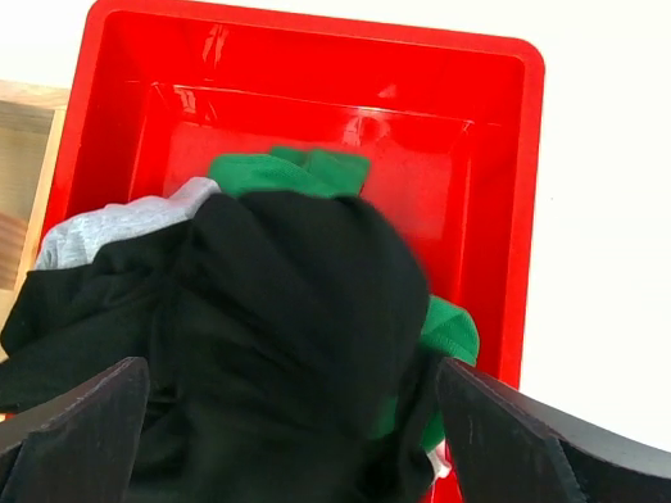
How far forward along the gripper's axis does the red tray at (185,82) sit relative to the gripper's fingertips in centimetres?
29.2
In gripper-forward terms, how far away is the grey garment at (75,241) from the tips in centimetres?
12.6
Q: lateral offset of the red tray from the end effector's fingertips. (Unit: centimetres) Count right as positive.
-8.2
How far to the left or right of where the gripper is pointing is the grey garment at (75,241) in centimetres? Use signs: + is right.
-12.2
